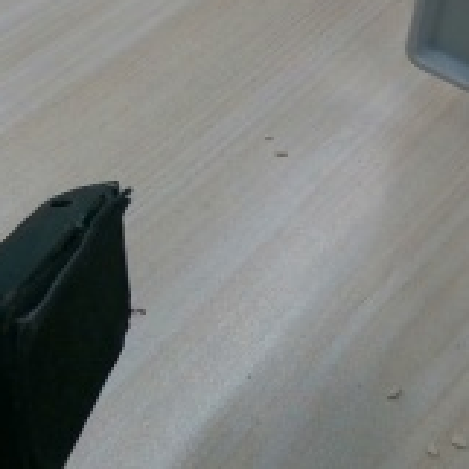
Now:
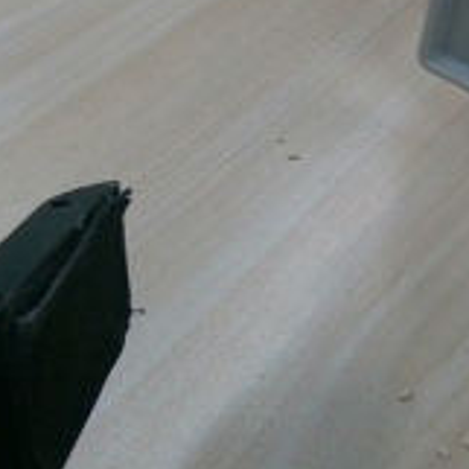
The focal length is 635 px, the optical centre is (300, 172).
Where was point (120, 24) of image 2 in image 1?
[107, 22]
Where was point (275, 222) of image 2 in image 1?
[263, 220]
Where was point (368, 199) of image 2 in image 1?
[357, 196]
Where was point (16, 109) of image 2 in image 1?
[1, 108]
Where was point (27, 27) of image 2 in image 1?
[13, 26]
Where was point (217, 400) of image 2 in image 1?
[204, 400]
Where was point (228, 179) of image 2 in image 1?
[216, 177]
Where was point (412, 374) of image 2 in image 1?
[401, 372]
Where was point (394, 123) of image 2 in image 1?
[383, 119]
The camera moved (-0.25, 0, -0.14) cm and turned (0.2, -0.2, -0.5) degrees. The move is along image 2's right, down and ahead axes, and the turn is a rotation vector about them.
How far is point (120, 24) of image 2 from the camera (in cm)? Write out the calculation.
Match in image 1: (107, 22)
Lens distortion: small
Corrected for the turn = (107, 22) rotated by (-0.2, 0.2, 0.5) degrees = (111, 23)
Disparity in x = 111 - 120 = -9 px, too small to triangulate
Estimated depth: about 20.8 cm
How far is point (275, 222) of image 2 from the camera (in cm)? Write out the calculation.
Match in image 1: (263, 220)
Lens distortion: small
Corrected for the turn = (263, 220) rotated by (-0.2, 0.2, 0.5) degrees = (265, 222)
Disparity in x = 265 - 275 = -10 px
Pixels from centre = 265 - 300 = -35 px
Depth = (focal length * move right - pixels from centre * move ahead) / disparity = (635 * (-0.25) - (-35) * (-0.14)) / (-10) = (-158.75 - 4.9) / (-10) = -163.65 / (-10) = 16.4 cm
